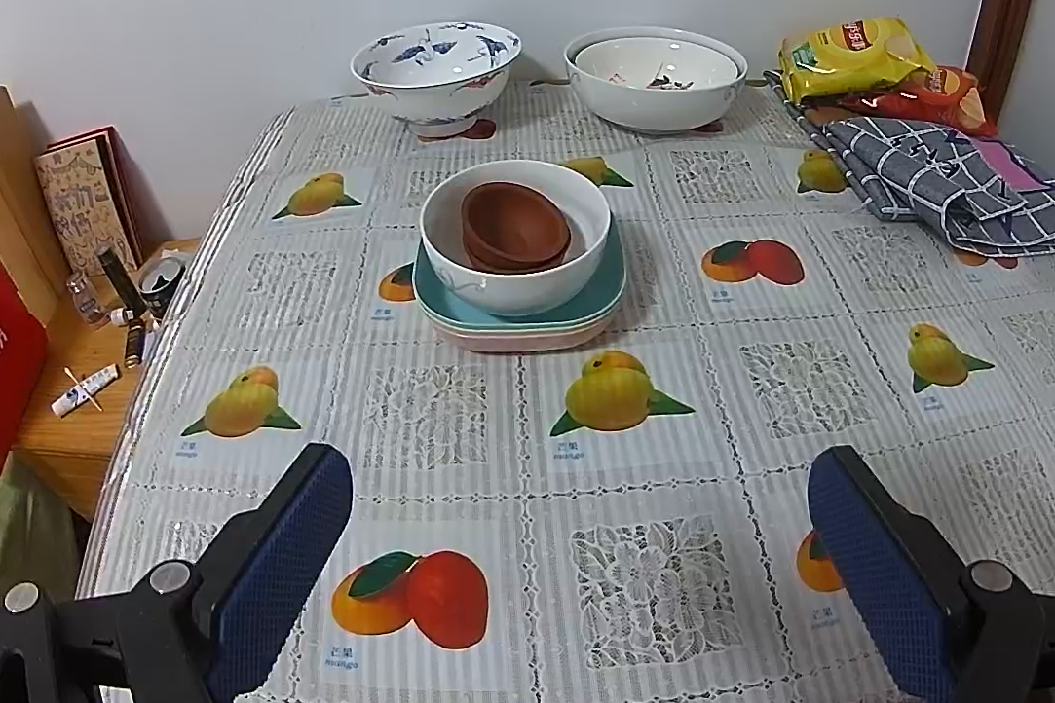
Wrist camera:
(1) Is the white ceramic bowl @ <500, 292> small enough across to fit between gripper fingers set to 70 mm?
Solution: No.
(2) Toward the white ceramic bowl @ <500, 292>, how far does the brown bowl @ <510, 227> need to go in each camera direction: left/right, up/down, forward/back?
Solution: 0 mm to the left; 43 mm down; 52 mm back.
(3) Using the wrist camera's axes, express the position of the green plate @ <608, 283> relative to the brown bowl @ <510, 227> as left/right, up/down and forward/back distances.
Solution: 65 mm to the right; 38 mm down; 13 mm back.
